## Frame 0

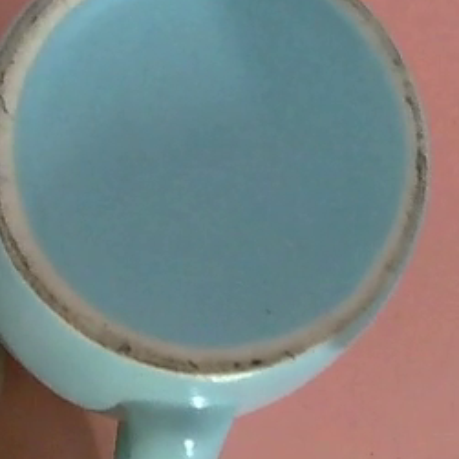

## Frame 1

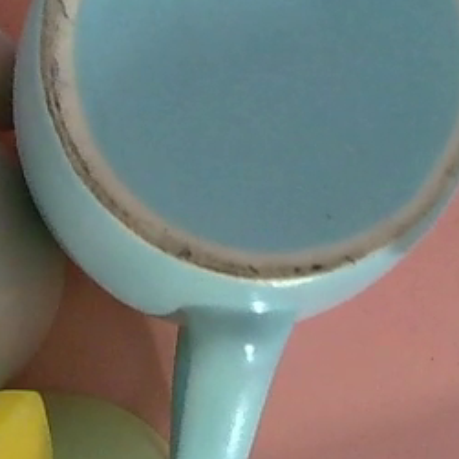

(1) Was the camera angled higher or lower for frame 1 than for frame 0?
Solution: lower
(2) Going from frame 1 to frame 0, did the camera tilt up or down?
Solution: up
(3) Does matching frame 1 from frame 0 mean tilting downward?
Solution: yes
